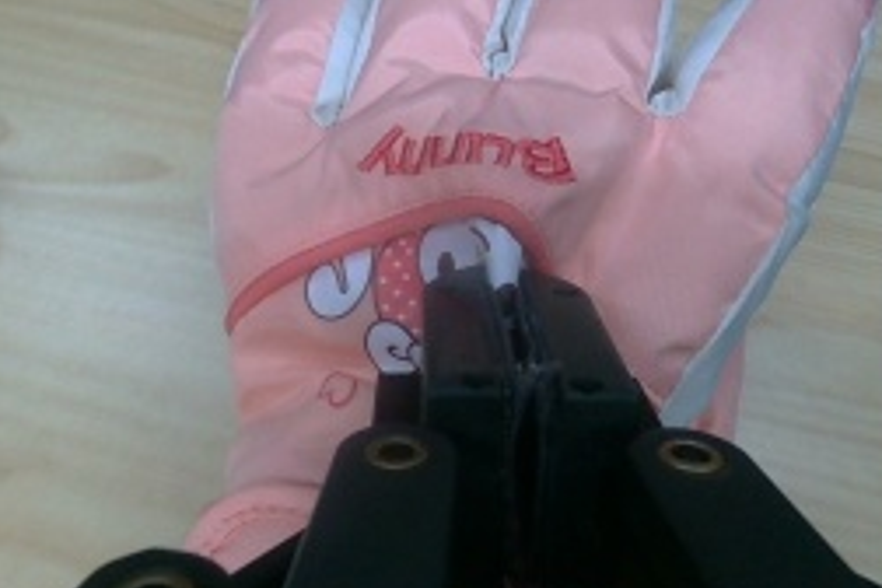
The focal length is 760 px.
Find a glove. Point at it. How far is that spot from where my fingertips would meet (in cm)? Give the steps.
Where the fingertips would meet: pixel (482, 344), depth ≈ 11.2 cm
Glove: pixel (470, 117), depth ≈ 13.3 cm
Ahead = object depth − fingertip depth = 13.3 − 11.2 = 2.1 cm
Right of the fingertips ≈ 0.0 cm
Down from the fingertips ≈ -3.8 cm
Total distance = √(ahead² + right² + down²) = √(2.1² + 0.0² + (-3.8)²) = 4.3 cm
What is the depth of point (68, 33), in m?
0.247
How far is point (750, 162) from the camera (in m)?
0.125
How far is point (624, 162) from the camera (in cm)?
13.0
